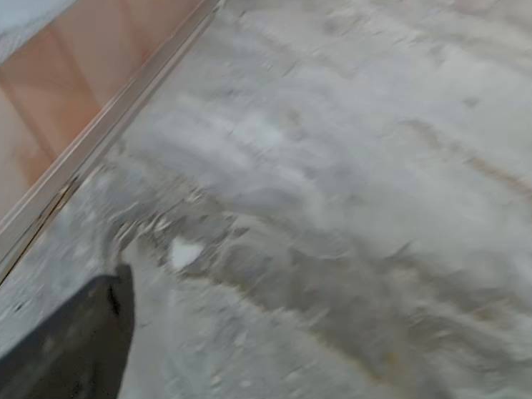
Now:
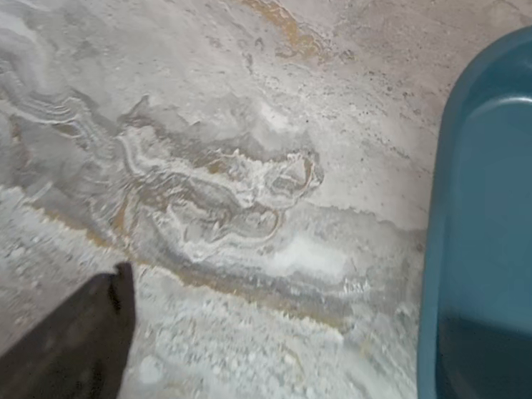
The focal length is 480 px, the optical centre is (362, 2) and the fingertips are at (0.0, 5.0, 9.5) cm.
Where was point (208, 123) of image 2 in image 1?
[470, 272]
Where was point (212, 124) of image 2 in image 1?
[474, 273]
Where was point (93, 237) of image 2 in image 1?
[366, 370]
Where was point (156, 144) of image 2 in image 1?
[421, 286]
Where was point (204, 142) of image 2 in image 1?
[468, 290]
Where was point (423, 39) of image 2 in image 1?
out of view
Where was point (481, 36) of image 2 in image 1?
out of view
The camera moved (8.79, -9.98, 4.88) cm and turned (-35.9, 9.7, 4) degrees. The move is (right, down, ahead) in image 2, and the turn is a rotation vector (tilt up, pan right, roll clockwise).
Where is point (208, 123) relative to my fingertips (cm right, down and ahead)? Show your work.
Same point in image 1: (470, 272)
Lens distortion: small
Without the rotation = (470, 272) rotated by (35.9, -9.7, -4) degrees = (383, -60)
Parallax in y = -60 - 123 = -183 px
Pixels from centre = -60 - 2 = -62 px
Depth = (focal length × move down - pixels from centre × move ahead) / parallax = (480 × (-9.98) - (-62) × 4.88) / (-183) = (-4790.4 - (-302.56)) / (-183) = -4487.84 / (-183) = 24.5 cm
Right of the camera ≈ -7.9 cm
Down from the camera ≈ 5.8 cm
Offset = (right, down, depth) - fingertips = (-7.9, 5.8, 24.5) - (0.0, 5.0, 9.5) = (-7.9, 0.8, 15.0) cm
Would closing now pinch that exact spot? no
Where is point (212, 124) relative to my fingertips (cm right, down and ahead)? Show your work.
Same point in image 1: (474, 273)
Lens distortion: small
Without the rotation = (474, 273) rotated by (35.9, -9.7, -4) degrees = (386, -59)
Parallax in y = -59 - 124 = -183 px
Pixels from centre = -59 - 2 = -61 px
Depth = (focal length × move down - pixels from centre × move ahead) / parallax = (480 × (-9.98) - (-61) × 4.88) / (-183) = (-4790.4 - (-297.68)) / (-183) = -4492.72 / (-183) = 24.6 cm
Right of the camera ≈ -7.7 cm
Down from the camera ≈ 5.8 cm
Offset = (right, down, depth) - fingertips = (-7.7, 5.8, 24.6) - (0.0, 5.0, 9.5) = (-7.7, 0.8, 15.1) cm
Would closing now pinch that exact spot? no
